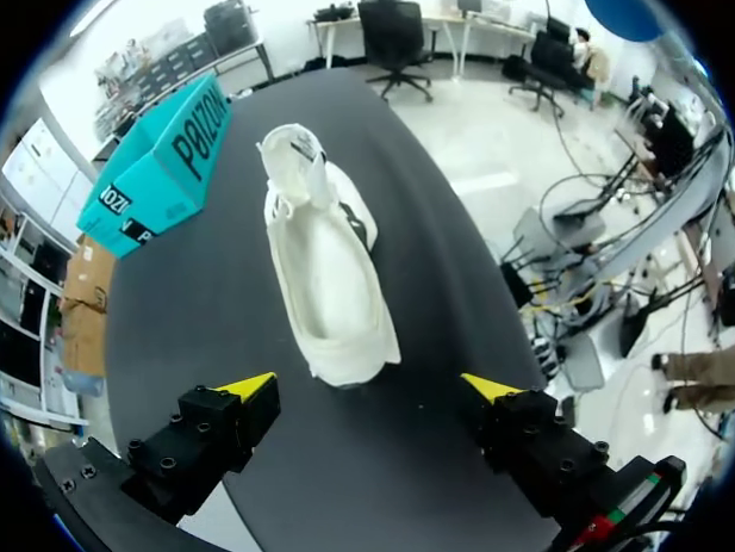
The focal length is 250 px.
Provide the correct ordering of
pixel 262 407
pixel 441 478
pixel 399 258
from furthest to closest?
pixel 399 258 > pixel 441 478 > pixel 262 407

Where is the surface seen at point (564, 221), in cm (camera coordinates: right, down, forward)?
(77.5, -22.4, 75.6)

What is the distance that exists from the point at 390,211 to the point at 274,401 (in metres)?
0.27

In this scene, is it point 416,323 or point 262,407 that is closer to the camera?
point 262,407

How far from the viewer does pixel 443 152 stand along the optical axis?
4.721 feet

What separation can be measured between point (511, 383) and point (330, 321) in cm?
20.4

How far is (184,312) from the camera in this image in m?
0.29

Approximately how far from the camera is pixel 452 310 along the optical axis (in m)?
0.26

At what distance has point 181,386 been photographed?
0.25 metres

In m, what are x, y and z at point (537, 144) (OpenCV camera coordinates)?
(1.356, -1.066, 1.474)

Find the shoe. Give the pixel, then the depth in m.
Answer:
[335,281], 0.211 m

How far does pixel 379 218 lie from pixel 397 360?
0.582ft

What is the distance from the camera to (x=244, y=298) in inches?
11.47

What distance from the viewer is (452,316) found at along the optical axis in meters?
0.26

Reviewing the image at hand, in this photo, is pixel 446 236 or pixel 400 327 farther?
pixel 446 236

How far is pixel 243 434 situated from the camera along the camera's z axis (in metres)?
0.07

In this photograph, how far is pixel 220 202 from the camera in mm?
370

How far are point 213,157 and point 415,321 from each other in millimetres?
511
